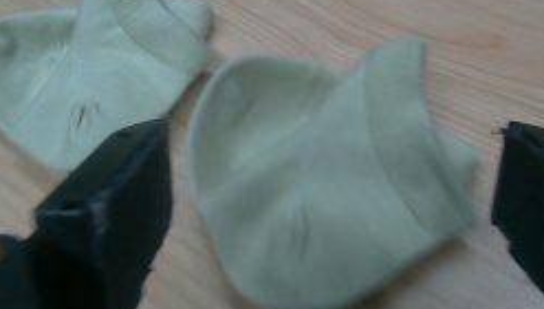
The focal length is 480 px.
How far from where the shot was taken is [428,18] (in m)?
0.19

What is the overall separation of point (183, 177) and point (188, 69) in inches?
1.54

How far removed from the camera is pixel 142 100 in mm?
170

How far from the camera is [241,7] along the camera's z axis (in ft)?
0.68

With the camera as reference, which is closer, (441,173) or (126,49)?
(441,173)

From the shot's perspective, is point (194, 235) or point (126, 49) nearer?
point (194, 235)

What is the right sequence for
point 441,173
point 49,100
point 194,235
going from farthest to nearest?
point 49,100 > point 194,235 > point 441,173

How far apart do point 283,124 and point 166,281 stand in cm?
6.1

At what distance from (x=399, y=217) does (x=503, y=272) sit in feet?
0.12

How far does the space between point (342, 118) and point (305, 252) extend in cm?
4.1

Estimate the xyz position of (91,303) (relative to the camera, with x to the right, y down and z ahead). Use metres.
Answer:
(-0.025, 0.021, 0.068)

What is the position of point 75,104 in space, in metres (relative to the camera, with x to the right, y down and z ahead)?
(-0.071, -0.018, 0.174)

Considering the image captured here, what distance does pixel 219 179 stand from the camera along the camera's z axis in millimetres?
150

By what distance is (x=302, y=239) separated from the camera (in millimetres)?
139

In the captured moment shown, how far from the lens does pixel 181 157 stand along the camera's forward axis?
6.73 inches

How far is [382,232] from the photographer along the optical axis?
5.40 inches

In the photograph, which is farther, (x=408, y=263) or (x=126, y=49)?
(x=126, y=49)

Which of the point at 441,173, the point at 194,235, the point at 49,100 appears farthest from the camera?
the point at 49,100

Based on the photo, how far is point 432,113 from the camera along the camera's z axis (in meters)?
0.17

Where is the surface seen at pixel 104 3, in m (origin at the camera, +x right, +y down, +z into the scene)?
(-0.065, -0.059, 0.186)

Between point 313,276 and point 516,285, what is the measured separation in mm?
58

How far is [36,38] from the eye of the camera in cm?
19.5
